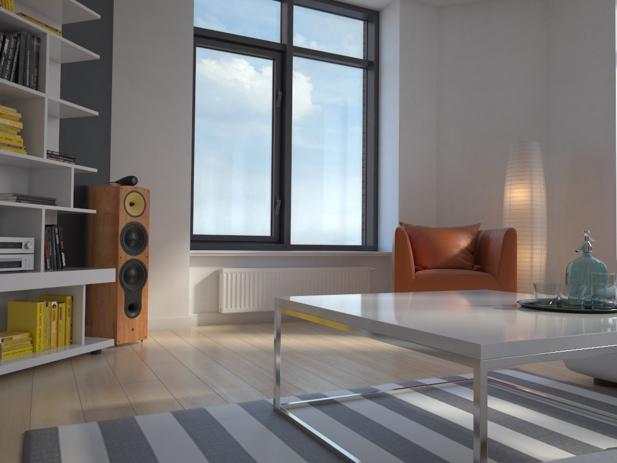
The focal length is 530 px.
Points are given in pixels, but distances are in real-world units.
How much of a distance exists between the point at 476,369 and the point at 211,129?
155 inches

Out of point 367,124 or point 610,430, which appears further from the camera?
point 367,124

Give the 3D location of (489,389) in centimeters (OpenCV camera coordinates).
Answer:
(81, 70, 238)

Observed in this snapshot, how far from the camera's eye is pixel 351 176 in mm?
5307

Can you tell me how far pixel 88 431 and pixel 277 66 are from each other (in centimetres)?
384

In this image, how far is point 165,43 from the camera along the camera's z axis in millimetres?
4055

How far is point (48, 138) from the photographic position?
329 cm

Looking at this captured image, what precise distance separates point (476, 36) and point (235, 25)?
7.48 feet

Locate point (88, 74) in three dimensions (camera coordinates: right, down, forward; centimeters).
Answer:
(-150, -107, 365)

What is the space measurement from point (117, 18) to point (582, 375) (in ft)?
12.5

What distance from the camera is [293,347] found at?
11.1 ft

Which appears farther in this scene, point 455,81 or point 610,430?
point 455,81

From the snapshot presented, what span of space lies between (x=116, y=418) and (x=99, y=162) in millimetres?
2255

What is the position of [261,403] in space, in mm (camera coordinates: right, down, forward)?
(-187, 688, 2136)

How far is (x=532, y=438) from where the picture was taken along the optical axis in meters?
1.77

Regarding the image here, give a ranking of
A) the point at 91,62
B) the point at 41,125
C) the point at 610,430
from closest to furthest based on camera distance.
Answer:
the point at 610,430 < the point at 41,125 < the point at 91,62

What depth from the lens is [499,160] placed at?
5010 mm

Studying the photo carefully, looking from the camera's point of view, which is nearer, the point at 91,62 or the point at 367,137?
the point at 91,62

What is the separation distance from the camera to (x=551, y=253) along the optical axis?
4822mm

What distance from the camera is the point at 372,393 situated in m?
2.24

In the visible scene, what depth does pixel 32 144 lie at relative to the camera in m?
2.90

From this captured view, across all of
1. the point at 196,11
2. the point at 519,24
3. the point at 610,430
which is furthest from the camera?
the point at 519,24

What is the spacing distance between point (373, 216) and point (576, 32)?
7.85ft
